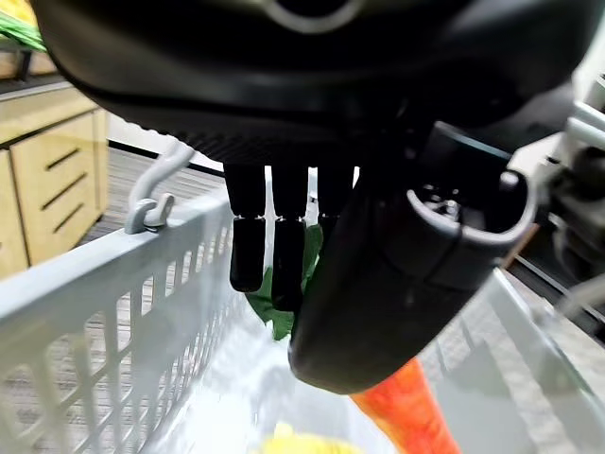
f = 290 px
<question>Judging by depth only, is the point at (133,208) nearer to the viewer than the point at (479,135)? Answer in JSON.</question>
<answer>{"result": false}</answer>
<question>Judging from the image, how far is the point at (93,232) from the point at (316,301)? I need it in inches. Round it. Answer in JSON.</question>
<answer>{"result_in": 49}</answer>
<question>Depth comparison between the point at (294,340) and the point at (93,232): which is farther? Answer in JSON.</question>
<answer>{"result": "point at (93,232)"}</answer>
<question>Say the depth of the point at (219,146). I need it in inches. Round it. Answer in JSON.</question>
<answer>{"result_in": 3}</answer>
